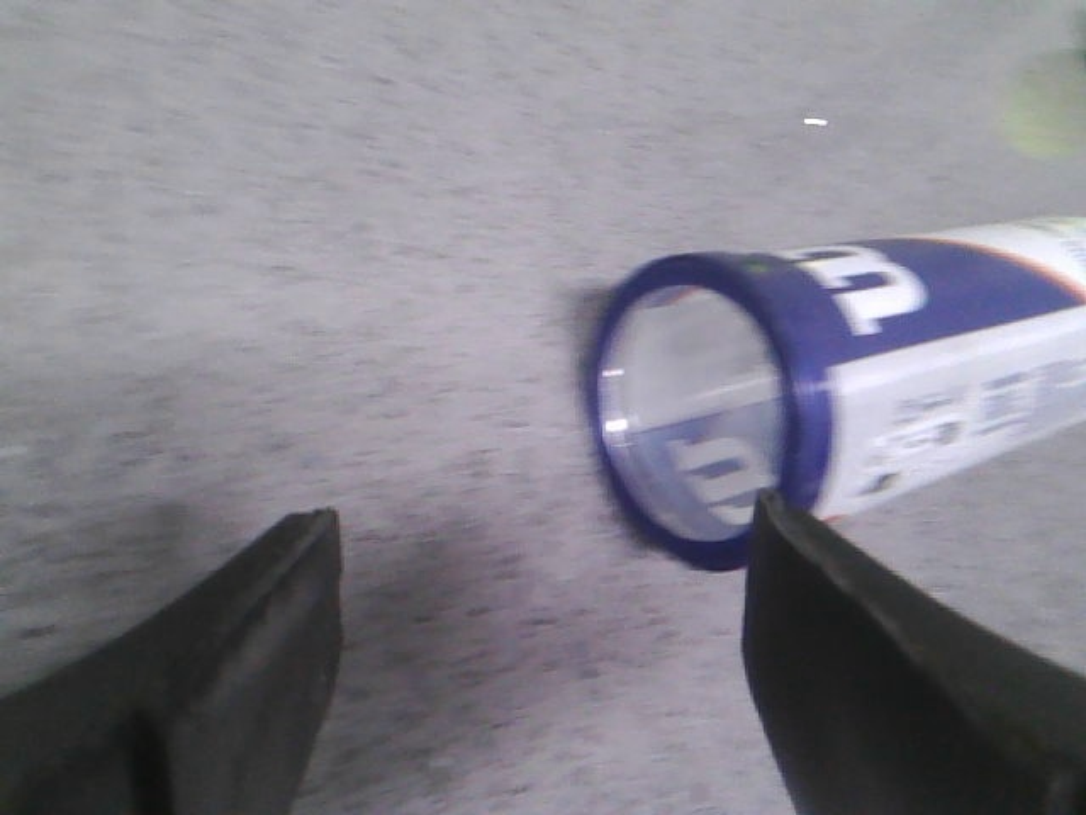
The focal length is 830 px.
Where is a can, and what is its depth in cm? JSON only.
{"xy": [839, 374], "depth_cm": 18.5}
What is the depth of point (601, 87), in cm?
29.4
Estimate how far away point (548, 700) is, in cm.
20.7
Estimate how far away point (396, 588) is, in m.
0.20
